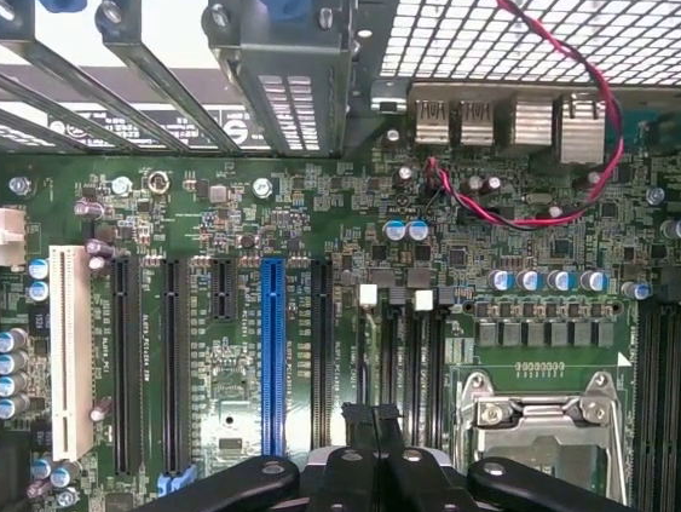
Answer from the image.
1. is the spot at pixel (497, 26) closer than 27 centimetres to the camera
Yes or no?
Yes.
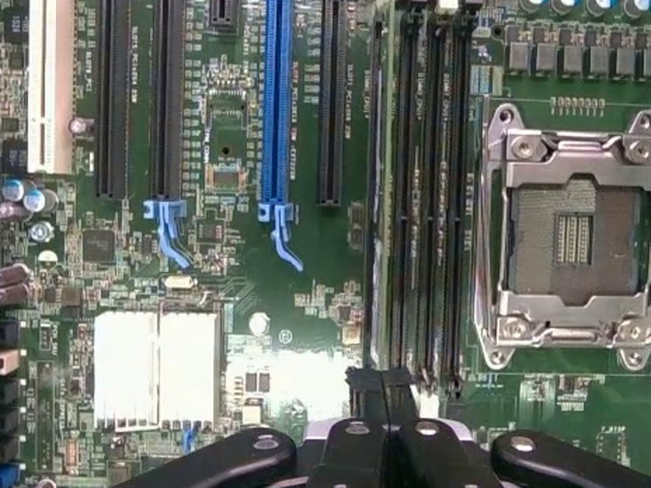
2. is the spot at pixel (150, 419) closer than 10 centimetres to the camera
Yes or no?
No.
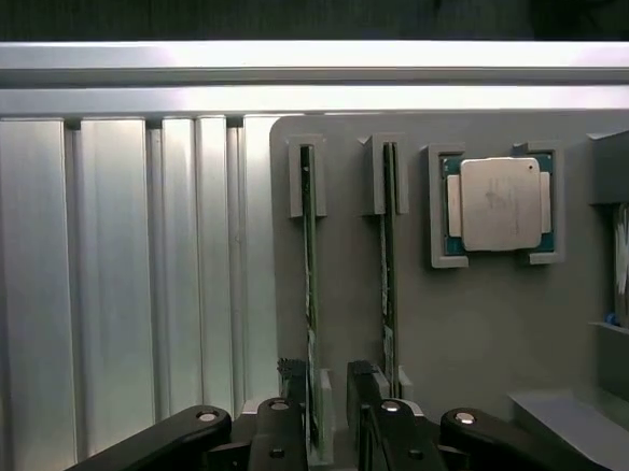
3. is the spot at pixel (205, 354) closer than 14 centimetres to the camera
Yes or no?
No.
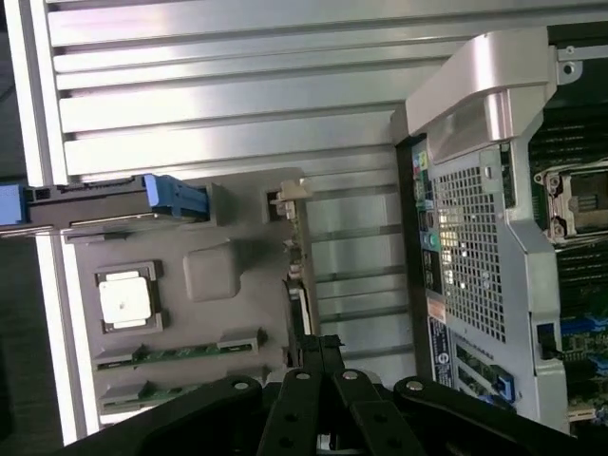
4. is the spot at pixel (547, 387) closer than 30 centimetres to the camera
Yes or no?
Yes.
